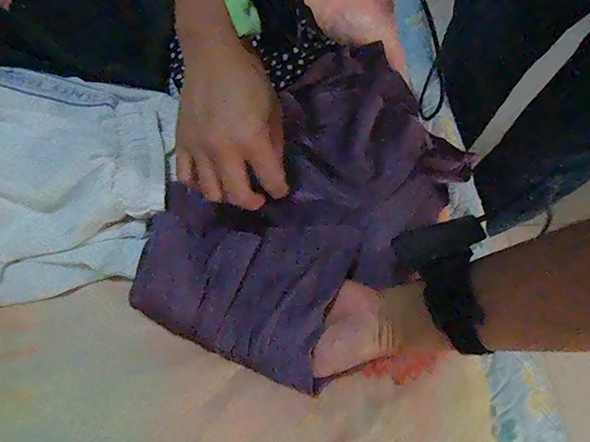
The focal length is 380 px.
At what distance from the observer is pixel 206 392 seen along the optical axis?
32.9 cm

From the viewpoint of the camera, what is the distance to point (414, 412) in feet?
1.04

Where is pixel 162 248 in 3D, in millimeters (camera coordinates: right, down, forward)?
(-122, 26, 359)

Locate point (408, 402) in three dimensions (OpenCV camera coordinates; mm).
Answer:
(95, 152, 319)

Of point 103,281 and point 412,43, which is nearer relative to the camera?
point 103,281

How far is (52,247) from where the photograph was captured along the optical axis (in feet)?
1.19

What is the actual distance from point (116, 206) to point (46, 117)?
138mm

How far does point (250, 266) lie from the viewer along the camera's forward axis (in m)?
0.36

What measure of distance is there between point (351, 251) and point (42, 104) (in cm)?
36.3

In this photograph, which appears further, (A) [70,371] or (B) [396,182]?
(B) [396,182]

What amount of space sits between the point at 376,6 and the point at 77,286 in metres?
0.56

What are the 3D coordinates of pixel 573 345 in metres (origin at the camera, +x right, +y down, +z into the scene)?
(0.183, 0.082, 0.249)

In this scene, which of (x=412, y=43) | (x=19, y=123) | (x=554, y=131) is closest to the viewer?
(x=19, y=123)

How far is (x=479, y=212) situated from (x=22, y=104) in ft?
1.90

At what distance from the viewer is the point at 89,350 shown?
0.34 meters

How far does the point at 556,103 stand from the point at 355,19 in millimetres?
310

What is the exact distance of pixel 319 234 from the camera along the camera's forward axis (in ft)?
1.23

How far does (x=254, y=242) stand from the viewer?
1.226 feet

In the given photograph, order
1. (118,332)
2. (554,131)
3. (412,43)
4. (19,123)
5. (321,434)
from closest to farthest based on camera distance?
(321,434), (118,332), (19,123), (554,131), (412,43)

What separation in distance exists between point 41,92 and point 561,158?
2.160 ft

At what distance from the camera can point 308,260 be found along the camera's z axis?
363 mm

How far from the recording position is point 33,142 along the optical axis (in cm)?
38.7

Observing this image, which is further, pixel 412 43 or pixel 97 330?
pixel 412 43
